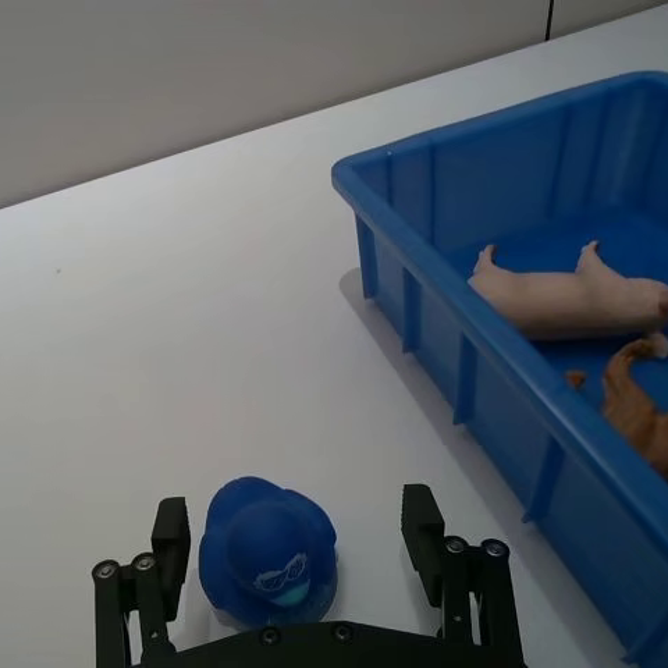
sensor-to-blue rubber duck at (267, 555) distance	14.3 cm
